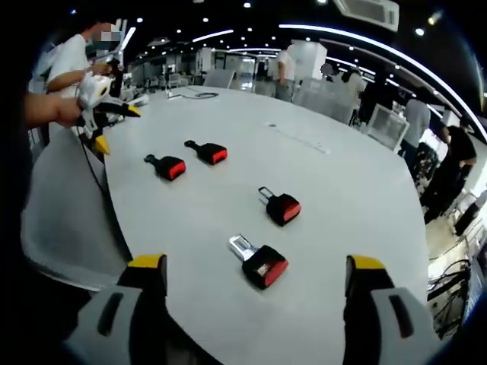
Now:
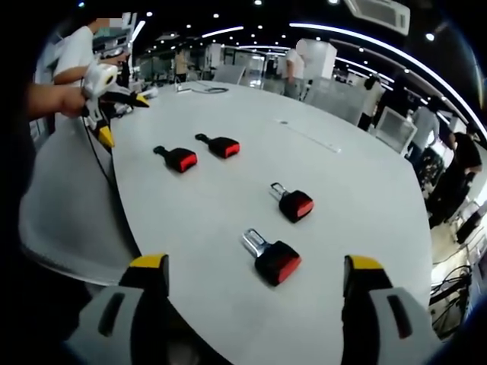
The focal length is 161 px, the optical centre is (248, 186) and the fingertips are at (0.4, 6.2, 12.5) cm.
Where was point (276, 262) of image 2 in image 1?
[263, 266]
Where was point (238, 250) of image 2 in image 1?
[226, 255]
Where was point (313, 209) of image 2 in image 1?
[301, 212]
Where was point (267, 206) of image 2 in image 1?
[255, 210]
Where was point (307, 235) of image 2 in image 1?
[296, 238]
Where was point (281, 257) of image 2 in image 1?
[268, 261]
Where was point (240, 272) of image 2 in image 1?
[228, 277]
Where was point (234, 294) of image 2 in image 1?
[224, 298]
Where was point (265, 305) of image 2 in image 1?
[256, 308]
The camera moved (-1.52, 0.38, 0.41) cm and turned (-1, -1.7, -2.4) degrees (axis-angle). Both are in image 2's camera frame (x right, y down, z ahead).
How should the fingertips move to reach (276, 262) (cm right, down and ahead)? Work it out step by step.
Match in image 1: (263, 266)
Lens distortion: too large to triangulate
Estimated depth ≈ 18.5 cm
Right of the camera ≈ 3.5 cm
Down from the camera ≈ 9.5 cm
Offset = (right, down, depth) - fingertips = (3.5, 9.5, 18.5) - (0.4, 6.2, 12.5) = (3.1, 3.3, 6.0) cm
Between the fingers? no
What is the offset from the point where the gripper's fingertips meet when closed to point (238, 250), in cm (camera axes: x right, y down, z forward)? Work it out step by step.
Match in image 1: (226, 255)
Lens distortion: too large to triangulate
Estimated depth ≈ 21.8 cm
Right of the camera ≈ -1.4 cm
Down from the camera ≈ 9.1 cm
Offset = (right, down, depth) - fingertips = (-1.4, 9.1, 21.8) - (0.4, 6.2, 12.5) = (-1.8, 2.9, 9.3) cm
Between the fingers? no
